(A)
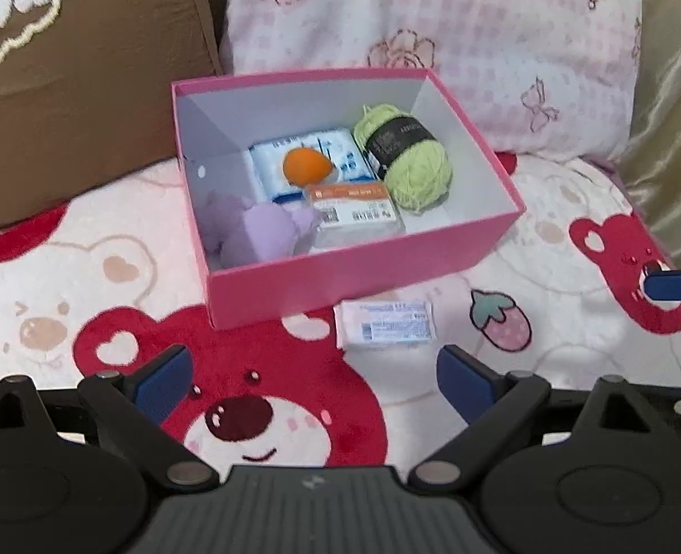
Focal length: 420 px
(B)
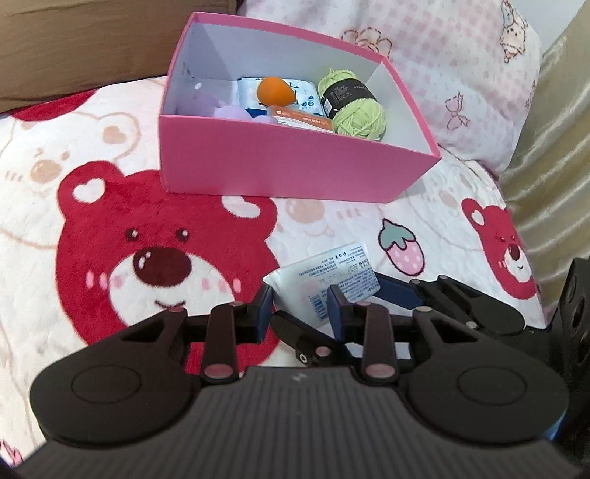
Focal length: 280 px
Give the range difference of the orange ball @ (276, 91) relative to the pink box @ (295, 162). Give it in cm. 6.2
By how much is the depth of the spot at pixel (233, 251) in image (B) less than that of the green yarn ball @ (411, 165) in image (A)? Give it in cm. 16.1
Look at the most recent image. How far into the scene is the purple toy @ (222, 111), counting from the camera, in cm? 27.5
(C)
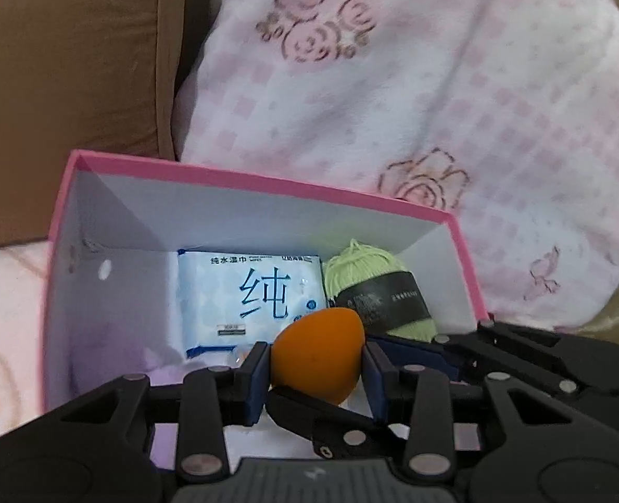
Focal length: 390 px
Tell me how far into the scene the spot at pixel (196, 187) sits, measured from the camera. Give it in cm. 22.5
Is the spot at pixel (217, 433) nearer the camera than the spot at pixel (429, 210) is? yep
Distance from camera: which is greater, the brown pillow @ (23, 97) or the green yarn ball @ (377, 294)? green yarn ball
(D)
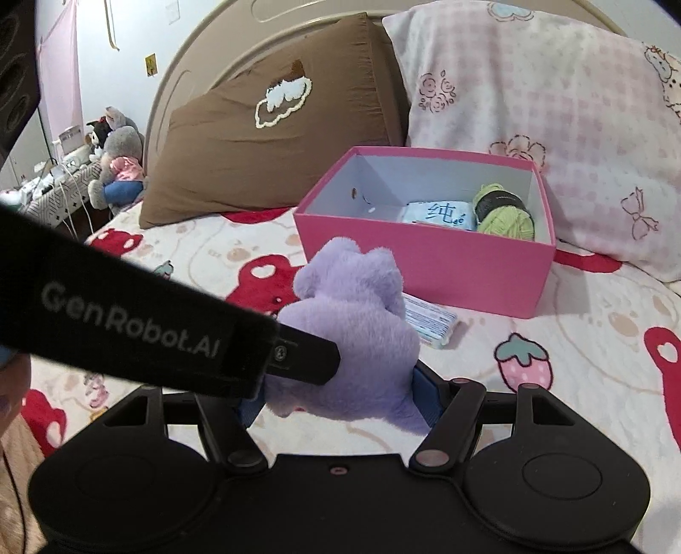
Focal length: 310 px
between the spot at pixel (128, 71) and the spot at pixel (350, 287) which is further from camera spot at pixel (128, 71)
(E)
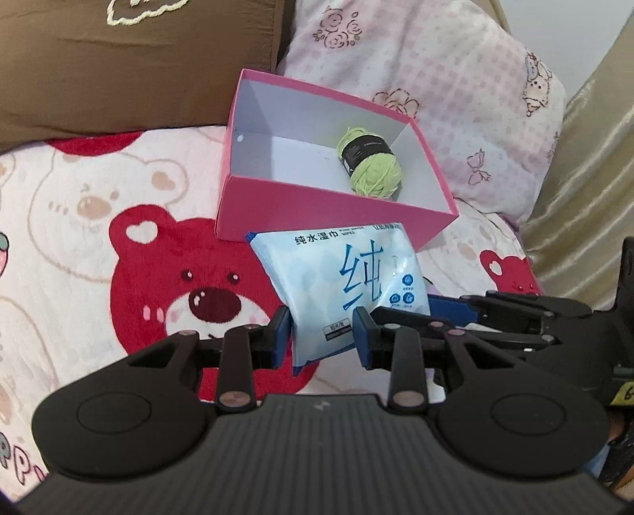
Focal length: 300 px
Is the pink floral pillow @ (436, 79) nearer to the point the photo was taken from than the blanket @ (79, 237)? nope
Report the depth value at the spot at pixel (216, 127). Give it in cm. 41.1
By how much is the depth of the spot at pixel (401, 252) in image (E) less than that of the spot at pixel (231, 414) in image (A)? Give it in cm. 13.8
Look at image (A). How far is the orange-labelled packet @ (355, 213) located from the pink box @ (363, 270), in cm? 8.3
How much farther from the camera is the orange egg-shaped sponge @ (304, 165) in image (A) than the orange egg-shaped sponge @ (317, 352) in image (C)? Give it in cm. 26.1
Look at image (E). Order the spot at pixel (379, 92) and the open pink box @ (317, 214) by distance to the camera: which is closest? open pink box @ (317, 214)
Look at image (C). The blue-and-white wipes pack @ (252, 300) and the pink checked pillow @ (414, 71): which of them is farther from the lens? blue-and-white wipes pack
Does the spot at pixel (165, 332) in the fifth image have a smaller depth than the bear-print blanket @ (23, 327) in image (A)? yep
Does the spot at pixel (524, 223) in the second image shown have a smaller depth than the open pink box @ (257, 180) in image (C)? nope
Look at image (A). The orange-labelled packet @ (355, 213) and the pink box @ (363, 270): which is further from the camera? orange-labelled packet
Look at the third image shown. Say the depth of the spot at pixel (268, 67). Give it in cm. 24.0
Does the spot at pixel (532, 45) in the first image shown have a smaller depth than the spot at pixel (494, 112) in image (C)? nope
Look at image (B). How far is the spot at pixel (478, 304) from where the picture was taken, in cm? 15.4
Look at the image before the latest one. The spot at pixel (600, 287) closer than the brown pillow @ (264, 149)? yep
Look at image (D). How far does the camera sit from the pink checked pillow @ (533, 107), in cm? 34.1
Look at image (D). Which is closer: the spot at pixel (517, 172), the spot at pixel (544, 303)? spot at pixel (544, 303)
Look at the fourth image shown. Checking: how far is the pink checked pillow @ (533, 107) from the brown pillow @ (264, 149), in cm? 47.4
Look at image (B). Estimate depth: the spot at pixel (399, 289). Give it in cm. 18.9
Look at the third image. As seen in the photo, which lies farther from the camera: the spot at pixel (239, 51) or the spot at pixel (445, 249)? spot at pixel (445, 249)
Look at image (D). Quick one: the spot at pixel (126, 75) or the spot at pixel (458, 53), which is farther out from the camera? spot at pixel (126, 75)
